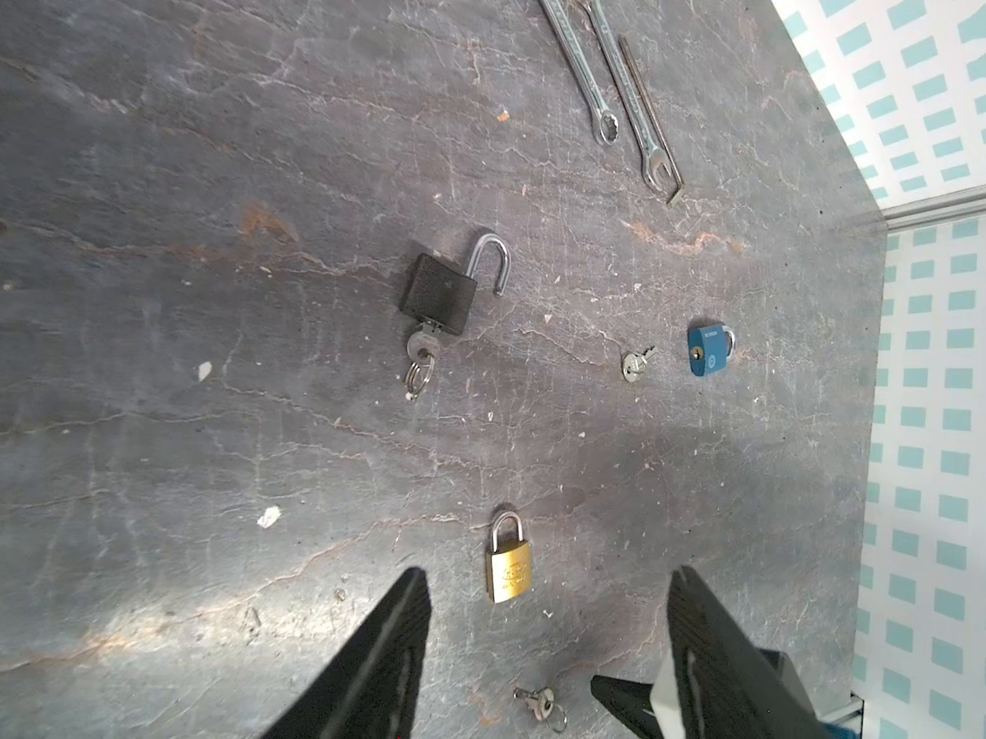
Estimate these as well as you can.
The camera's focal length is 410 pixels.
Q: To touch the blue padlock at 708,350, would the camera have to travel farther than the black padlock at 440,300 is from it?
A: yes
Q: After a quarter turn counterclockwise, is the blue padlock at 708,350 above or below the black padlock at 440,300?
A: above
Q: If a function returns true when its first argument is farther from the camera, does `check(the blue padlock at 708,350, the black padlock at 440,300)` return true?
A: yes
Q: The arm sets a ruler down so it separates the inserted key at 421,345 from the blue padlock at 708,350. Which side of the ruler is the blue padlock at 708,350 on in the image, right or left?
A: right
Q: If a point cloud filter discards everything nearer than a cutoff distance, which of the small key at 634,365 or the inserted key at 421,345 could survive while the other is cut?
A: the small key
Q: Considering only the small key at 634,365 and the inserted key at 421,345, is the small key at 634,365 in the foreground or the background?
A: the background
